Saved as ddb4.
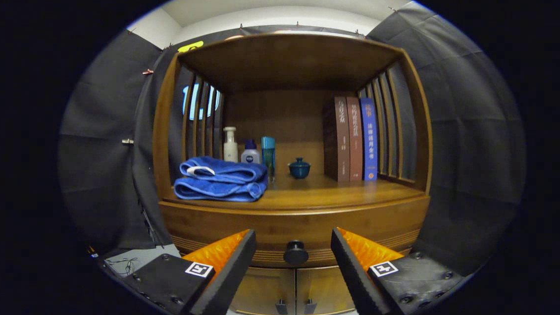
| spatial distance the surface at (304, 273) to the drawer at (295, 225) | 12.4cm |
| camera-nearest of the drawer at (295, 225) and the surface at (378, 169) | The drawer at (295, 225) |
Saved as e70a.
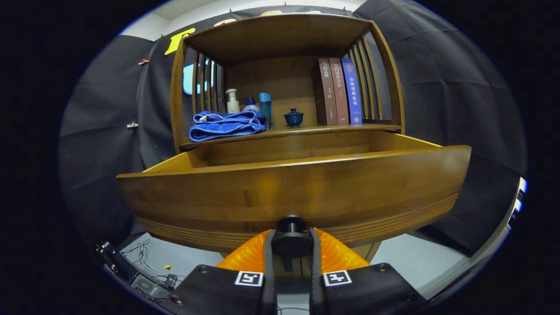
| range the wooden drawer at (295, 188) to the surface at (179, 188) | 12.4cm |
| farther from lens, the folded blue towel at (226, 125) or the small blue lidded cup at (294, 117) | The small blue lidded cup |
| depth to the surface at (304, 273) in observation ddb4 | 22.1cm |
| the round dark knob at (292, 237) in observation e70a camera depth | 11.1cm |
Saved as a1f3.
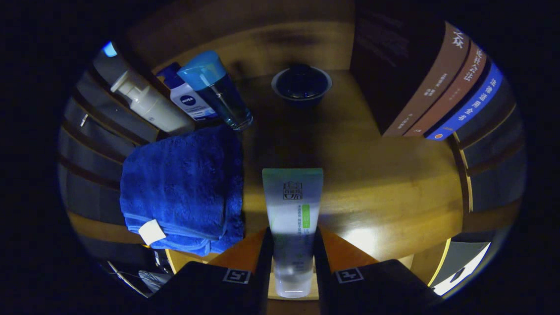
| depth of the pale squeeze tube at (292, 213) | 10.3cm |
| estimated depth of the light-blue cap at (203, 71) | 11.3cm |
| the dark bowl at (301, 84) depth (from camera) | 18.4cm |
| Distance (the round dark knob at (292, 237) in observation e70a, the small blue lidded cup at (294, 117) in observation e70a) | 48.9cm |
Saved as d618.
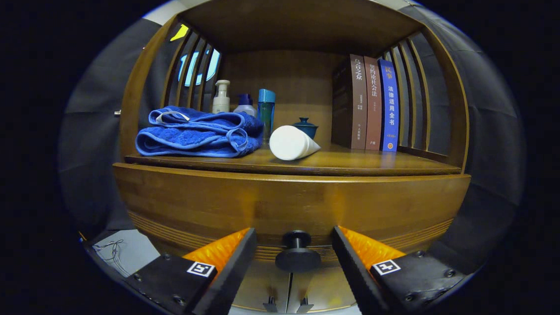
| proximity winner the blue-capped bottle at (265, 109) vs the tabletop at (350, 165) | The tabletop |
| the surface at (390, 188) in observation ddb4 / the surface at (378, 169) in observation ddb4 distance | 14.1cm |
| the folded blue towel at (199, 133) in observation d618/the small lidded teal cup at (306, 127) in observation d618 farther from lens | The small lidded teal cup |
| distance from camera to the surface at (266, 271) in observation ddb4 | 22.5cm |
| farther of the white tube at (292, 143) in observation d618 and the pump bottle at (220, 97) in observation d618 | The pump bottle |
